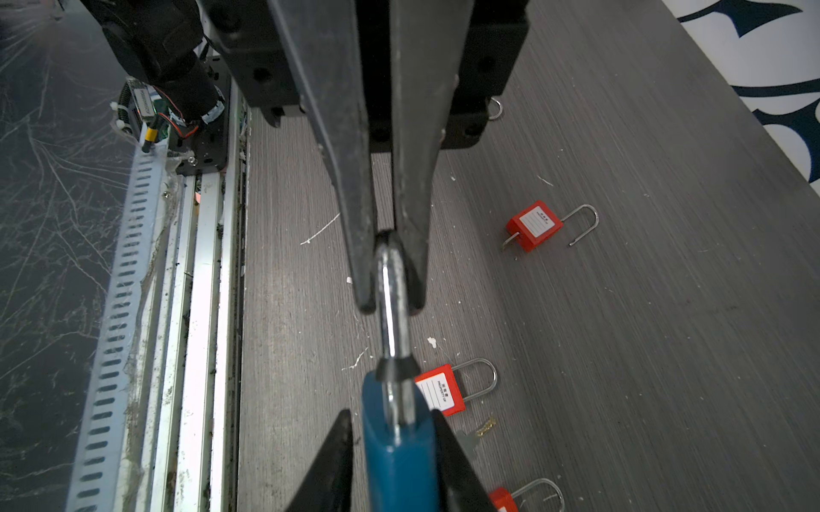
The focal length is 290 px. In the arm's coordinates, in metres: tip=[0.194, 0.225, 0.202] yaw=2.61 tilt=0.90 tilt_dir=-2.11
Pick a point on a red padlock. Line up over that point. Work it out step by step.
Red padlock: pixel (536, 222)
Going straight down, the gripper lands at: (388, 422)
Offset right in the image ≈ 0.166 m
Offset up in the image ≈ 0.172 m
Image right, in the arm's axes = (cos(yaw), sin(yaw)) = (cos(2.61), sin(2.61)) = (-0.862, 0.507)
Image up, in the arm's axes = (-sin(yaw), cos(yaw)) = (-0.507, -0.862)
Move = offset right × image right + offset up × image up = 0.166 × (-0.862, 0.507) + 0.172 × (-0.507, -0.862) = (-0.230, -0.064) m
Goal = tip + move = (0.194, 0.225) + (-0.230, -0.064) = (-0.036, 0.161) m
Length of the move = √((-0.230)² + (-0.064)²) = 0.239 m
Lined up to begin with (within 0.02 m)? 0.239 ≥ 0.02, so no
